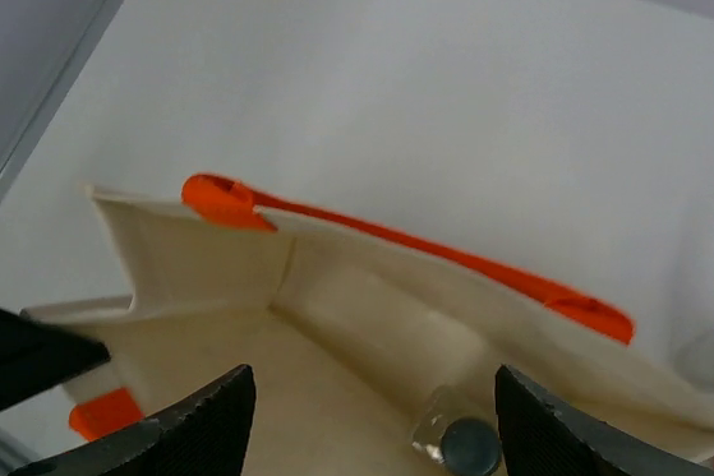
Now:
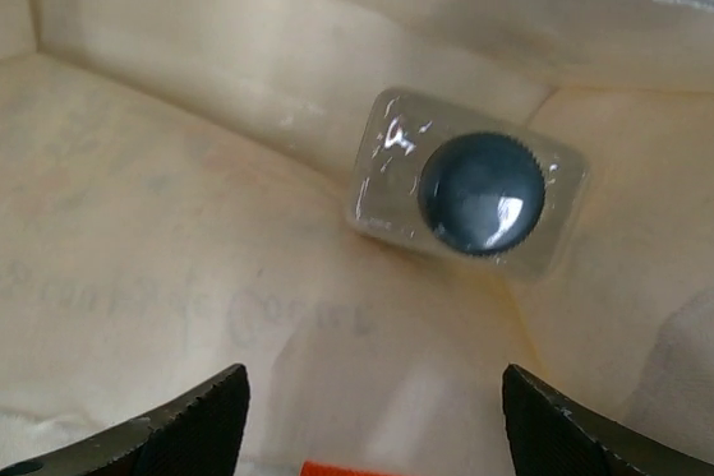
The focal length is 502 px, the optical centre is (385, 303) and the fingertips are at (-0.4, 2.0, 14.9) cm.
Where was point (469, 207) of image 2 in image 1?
[461, 451]
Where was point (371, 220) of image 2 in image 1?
[412, 443]
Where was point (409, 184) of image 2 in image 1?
[439, 432]
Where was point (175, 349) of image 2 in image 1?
[306, 469]
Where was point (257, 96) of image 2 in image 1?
[385, 358]
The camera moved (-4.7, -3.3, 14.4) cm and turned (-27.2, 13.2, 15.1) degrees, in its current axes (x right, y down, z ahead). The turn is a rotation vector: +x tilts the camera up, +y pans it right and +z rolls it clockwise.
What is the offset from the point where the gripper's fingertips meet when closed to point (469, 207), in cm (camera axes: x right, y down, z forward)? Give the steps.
Same point in image 1: (461, 451)
Lens distortion: small
Without the rotation = (461, 451) rotated by (27.2, -13.2, -15.1) degrees = (347, 200)
Shift in x = 347 - 469 = -122 px
Pixels from centre = 347 - 385 = -38 px
Depth = (focal length * move right - pixels from centre * move ahead) / shift = (502 * (-4.7) - (-38) * 14.4) / (-122) = (-2359.4 - (-547.2)) / (-122) = -1812.2 / (-122) = 14.9 cm
Right of the camera = (x - centre x) * depth / focal length = (469 - 385) * 14.9 / 502 = 2.5 cm
Down from the camera = (y - centre y) * depth / focal length = (207 - 303) * 14.9 / 502 = -2.8 cm
Offset = (right, down, depth) - fingertips = (2.5, -2.8, 14.9) - (-0.4, 2.0, 14.9) = (2.9, -4.8, 0.0) cm
Between the fingers? no
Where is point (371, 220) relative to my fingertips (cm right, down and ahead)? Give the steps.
Same point in image 1: (412, 443)
Lens distortion: small
Without the rotation = (412, 443) rotated by (27.2, -13.2, -15.1) degrees = (299, 205)
Shift in x = 299 - 371 = -72 px
Pixels from centre = 299 - 385 = -86 px
Depth = (focal length * move right - pixels from centre * move ahead) / shift = (502 * (-4.7) - (-86) * 14.4) / (-72) = (-2359.4 - (-1238.4)) / (-72) = -1121 / (-72) = 15.6 cm
Right of the camera = (x - centre x) * depth / focal length = (371 - 385) * 15.6 / 502 = -0.4 cm
Down from the camera = (y - centre y) * depth / focal length = (220 - 303) * 15.6 / 502 = -2.6 cm
Offset = (right, down, depth) - fingertips = (-0.4, -2.6, 15.6) - (-0.4, 2.0, 14.9) = (0.0, -4.6, 0.7) cm
Between the fingers? no
